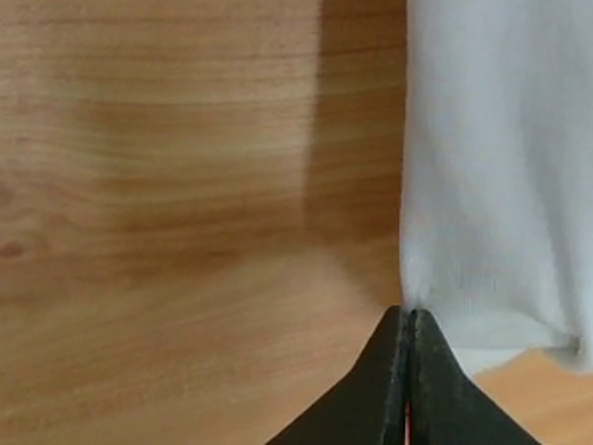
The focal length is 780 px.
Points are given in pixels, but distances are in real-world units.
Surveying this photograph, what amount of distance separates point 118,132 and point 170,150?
1.0 centimetres

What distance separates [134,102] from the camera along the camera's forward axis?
0.507ft

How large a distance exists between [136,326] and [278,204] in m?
0.039

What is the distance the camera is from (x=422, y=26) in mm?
145

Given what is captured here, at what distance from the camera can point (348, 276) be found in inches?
6.93

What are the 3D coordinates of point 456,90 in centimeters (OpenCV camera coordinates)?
(3.0, -2.5, 14.6)

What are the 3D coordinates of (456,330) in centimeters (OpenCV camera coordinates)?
(3.3, 2.2, 16.0)

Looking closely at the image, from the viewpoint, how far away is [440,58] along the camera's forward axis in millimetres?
145

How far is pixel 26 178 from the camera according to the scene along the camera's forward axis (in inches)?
6.09

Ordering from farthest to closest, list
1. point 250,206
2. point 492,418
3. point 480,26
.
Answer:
1. point 250,206
2. point 480,26
3. point 492,418

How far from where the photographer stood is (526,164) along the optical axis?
0.148 metres

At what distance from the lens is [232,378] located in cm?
17.8

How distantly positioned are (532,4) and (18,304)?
11.5 centimetres

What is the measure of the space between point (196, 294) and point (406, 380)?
6.9 centimetres

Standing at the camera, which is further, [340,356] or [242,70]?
[340,356]

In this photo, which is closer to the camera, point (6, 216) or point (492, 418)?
point (492, 418)

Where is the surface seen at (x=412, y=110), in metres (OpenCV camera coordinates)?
(0.023, -0.022, 0.151)

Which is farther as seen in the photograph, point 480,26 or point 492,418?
point 480,26

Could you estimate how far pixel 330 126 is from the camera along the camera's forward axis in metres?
0.164

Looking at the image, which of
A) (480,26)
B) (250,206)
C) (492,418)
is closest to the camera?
(492,418)

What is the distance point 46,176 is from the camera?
6.11 inches

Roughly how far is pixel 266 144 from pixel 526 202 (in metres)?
0.054

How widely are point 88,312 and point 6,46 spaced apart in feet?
0.176
